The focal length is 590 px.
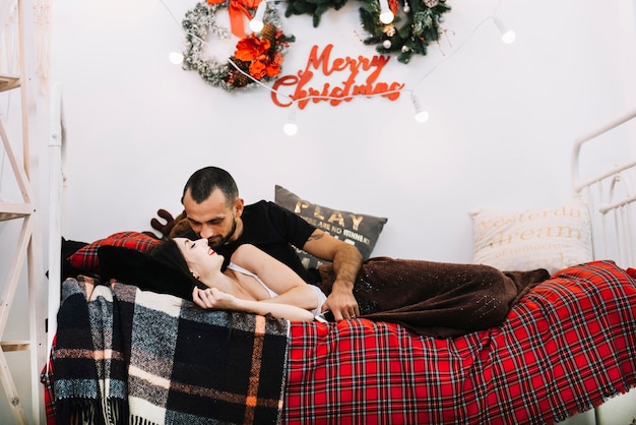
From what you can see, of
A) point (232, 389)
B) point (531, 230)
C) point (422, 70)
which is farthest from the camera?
point (422, 70)

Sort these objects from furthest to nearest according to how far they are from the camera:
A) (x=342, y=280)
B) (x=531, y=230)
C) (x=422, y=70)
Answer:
1. (x=422, y=70)
2. (x=531, y=230)
3. (x=342, y=280)

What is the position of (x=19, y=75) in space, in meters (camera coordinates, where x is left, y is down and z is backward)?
(0.80, -0.37, -1.59)

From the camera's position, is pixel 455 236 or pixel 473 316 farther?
pixel 455 236

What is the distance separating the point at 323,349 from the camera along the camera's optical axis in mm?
1414

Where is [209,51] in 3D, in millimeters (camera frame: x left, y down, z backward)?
(486, -724, -2674)

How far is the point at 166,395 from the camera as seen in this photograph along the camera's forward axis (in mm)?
1337

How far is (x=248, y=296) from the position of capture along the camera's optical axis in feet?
5.44

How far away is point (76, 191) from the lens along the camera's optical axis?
8.41 ft

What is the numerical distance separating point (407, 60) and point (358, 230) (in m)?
0.82

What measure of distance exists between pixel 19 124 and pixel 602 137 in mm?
2487

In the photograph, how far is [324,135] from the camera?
2697mm

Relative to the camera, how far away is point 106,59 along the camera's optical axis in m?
2.65

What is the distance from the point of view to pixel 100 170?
2588 millimetres

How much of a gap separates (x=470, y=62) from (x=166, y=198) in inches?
59.0

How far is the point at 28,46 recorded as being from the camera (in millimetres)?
1618

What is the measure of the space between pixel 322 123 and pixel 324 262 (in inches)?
26.8

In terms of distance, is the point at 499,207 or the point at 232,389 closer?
the point at 232,389

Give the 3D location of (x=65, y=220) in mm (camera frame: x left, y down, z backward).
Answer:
(1041, 31, -2453)

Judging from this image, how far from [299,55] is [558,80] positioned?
117 centimetres

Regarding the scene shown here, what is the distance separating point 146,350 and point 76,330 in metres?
0.16

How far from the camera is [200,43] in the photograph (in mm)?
2652

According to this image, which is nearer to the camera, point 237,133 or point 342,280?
point 342,280
